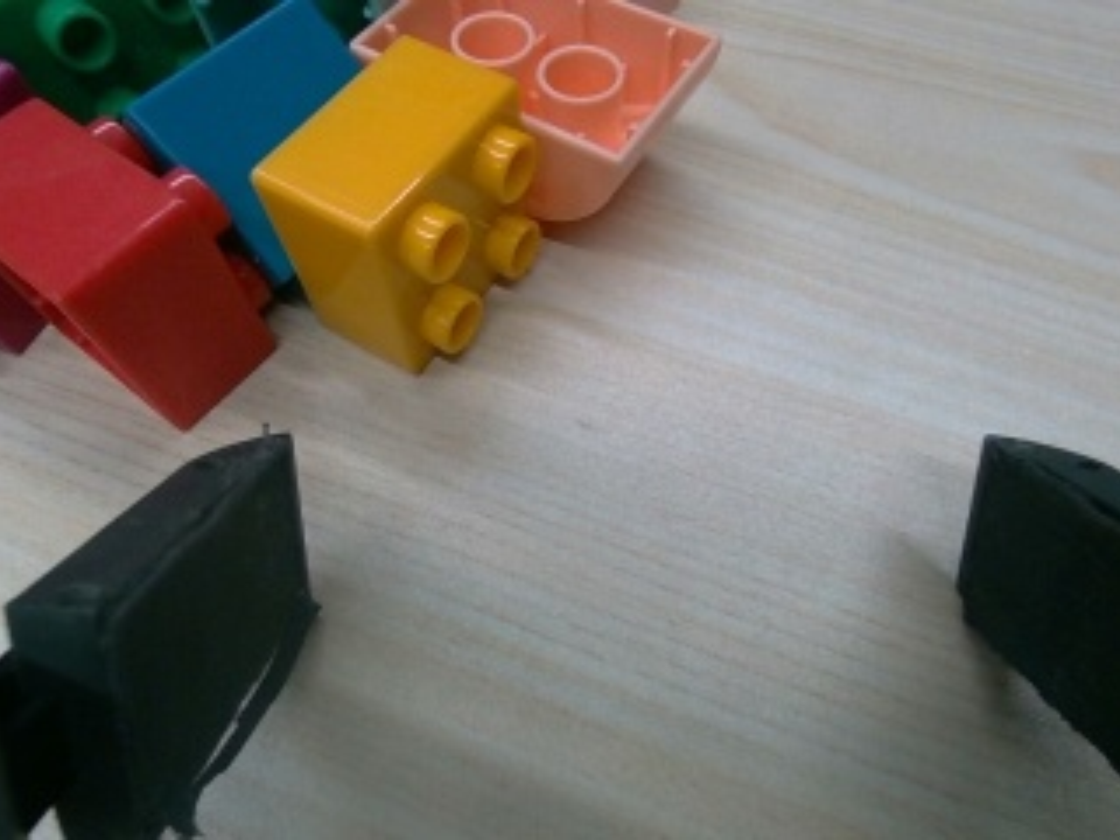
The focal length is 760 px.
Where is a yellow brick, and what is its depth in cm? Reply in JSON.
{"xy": [397, 201], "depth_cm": 8.9}
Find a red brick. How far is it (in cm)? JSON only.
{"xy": [103, 246], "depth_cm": 8.7}
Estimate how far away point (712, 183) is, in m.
0.134
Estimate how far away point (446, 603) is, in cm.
9.9
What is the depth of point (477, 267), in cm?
11.2
